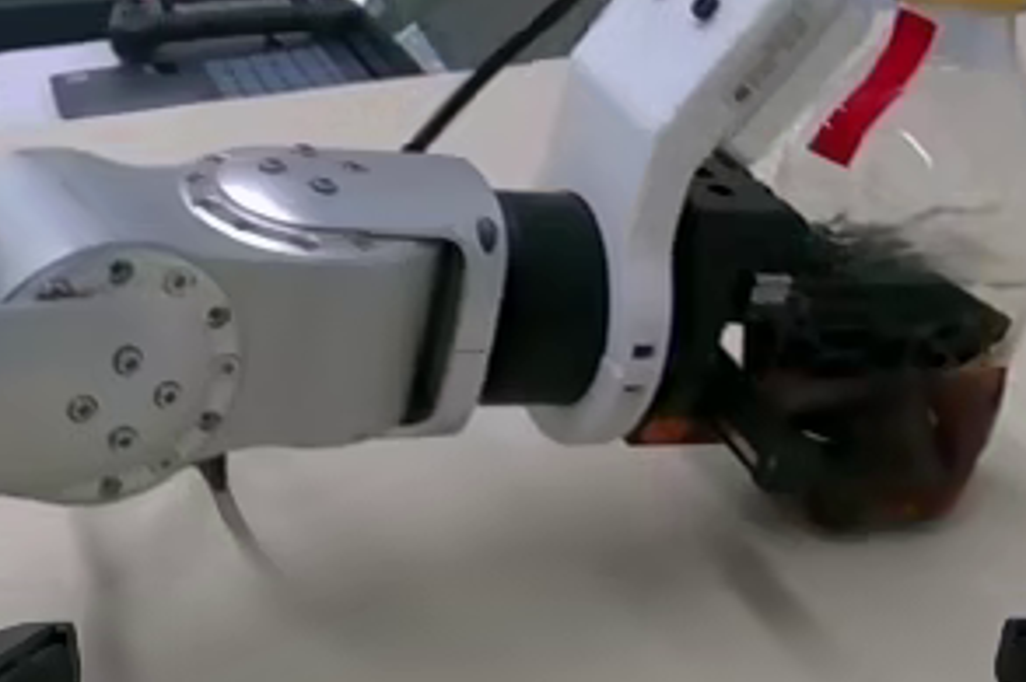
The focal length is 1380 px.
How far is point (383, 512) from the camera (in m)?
0.348
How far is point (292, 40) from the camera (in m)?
0.923
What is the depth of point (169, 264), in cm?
24.5
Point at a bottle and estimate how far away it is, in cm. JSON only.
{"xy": [922, 166], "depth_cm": 31.8}
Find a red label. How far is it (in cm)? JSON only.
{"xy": [915, 29], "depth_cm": 31.6}
